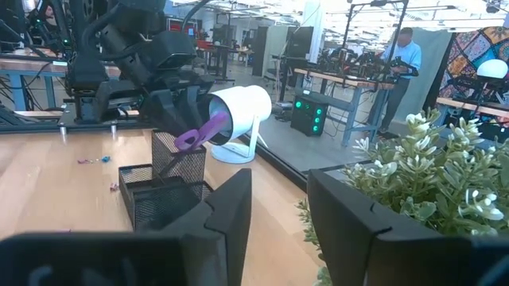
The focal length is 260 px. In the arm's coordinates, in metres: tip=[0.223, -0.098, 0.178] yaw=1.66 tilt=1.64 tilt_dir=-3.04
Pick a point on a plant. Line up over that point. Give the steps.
Plant: pixel (441, 185)
Spot straight below the gripper: below the image
Error right in the image: about 0.094 m
Error up in the image: about 0.030 m
Image right, in the arm's axes = (cos(yaw), sin(yaw)) = (cos(1.66), sin(1.66)) = (-0.089, 0.996)
Image up, in the arm's axes = (-sin(yaw), cos(yaw)) = (-0.996, -0.089)
Move = error right * image right + error up * image up = 0.094 * (-0.089, 0.996) + 0.030 * (-0.996, -0.089) = (-0.038, 0.091) m
Target = tip + move = (0.223, -0.098) + (-0.038, 0.091) = (0.185, -0.007) m
Length of the move = sqrt((-0.038)^2 + 0.091^2) = 0.099 m
Lined up before moving (within 0.02 m)? 0.099 >= 0.02, so no
